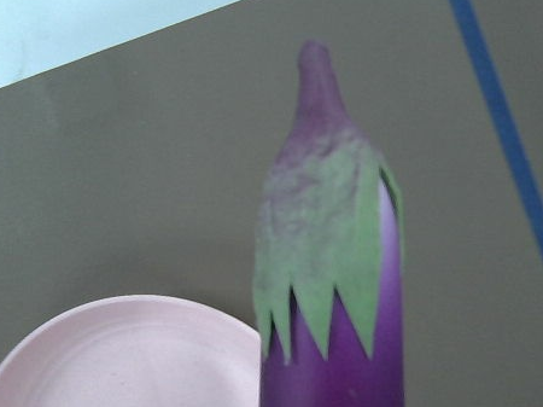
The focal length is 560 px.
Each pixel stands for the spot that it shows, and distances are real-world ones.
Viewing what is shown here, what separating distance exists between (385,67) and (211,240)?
131 mm

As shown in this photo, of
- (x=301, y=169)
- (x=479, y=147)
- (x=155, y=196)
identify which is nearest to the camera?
(x=301, y=169)

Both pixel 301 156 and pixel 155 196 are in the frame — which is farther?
pixel 155 196

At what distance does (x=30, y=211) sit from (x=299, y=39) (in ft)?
0.586

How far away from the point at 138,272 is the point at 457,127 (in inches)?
7.47

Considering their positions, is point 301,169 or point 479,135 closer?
point 301,169

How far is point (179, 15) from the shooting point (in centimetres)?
34.9

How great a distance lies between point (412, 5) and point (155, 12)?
15.7 cm

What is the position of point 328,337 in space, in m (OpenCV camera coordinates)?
(0.012, 0.029, 0.118)

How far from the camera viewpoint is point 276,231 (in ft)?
0.423

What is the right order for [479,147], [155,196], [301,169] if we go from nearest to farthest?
1. [301,169]
2. [479,147]
3. [155,196]

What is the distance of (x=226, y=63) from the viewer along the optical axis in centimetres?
31.0

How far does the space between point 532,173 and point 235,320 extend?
6.74 inches

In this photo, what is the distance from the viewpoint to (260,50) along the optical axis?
307 millimetres

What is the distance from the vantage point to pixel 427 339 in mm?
291

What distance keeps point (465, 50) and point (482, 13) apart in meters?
0.020

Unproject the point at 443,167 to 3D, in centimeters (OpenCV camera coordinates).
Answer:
(9.0, -1.9, 29.2)

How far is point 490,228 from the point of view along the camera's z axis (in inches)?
11.32

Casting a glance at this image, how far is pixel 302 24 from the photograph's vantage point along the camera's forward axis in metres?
0.304

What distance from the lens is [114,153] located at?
31.7 centimetres

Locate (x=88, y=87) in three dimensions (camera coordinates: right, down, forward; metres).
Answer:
(-0.102, -0.064, 0.320)

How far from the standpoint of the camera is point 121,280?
315 millimetres
